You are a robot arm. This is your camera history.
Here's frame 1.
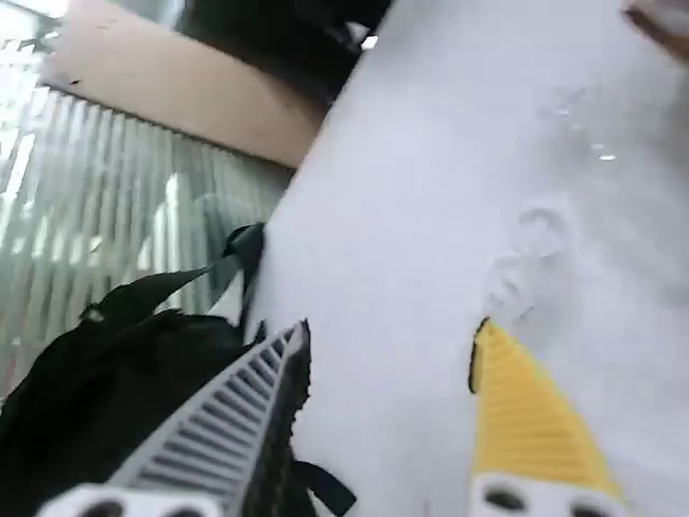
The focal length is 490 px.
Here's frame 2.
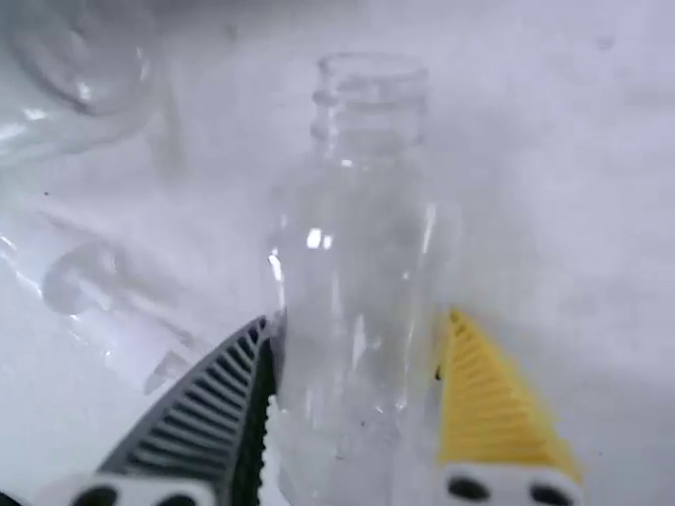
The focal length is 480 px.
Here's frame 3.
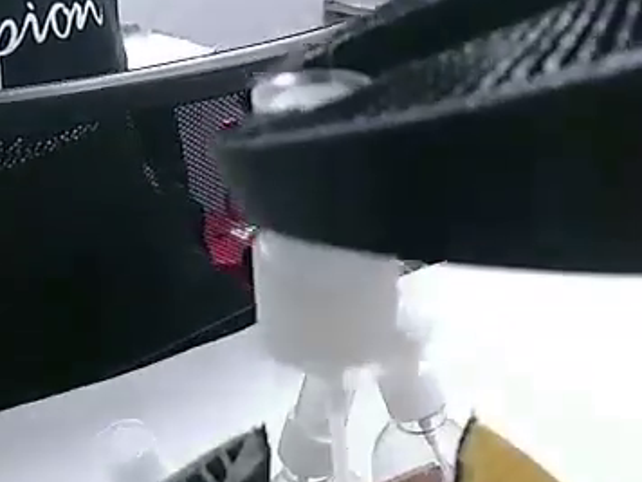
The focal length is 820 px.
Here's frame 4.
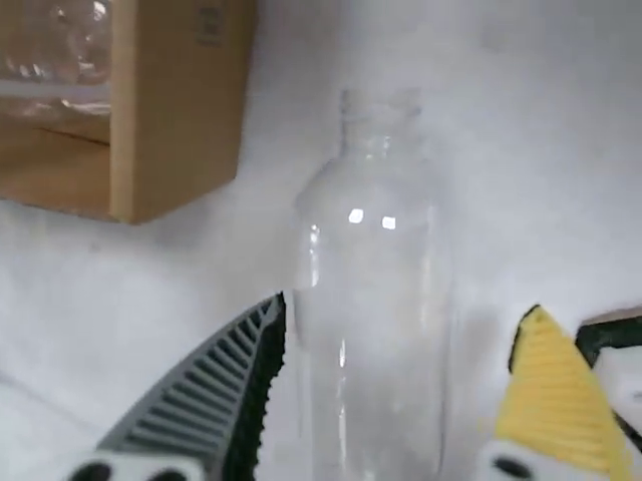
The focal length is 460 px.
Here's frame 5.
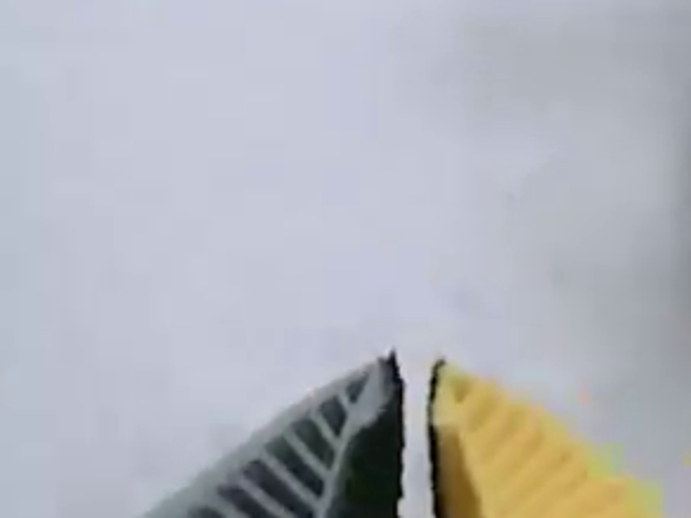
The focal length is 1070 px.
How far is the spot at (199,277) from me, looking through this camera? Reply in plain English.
I'd say 211 mm.

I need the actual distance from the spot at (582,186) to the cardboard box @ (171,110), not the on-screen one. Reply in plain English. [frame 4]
Close to 101 mm.

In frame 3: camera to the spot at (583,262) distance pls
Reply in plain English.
Close to 94 mm.

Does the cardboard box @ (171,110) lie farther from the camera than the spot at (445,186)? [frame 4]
no

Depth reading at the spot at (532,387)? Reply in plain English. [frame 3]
It's roughly 424 mm from the lens.

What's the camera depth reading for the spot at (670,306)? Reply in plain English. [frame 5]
I'd estimate 176 mm.

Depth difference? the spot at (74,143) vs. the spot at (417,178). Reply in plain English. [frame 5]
Something like 33 mm.

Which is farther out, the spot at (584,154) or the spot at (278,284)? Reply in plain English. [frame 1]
The spot at (278,284), by depth.

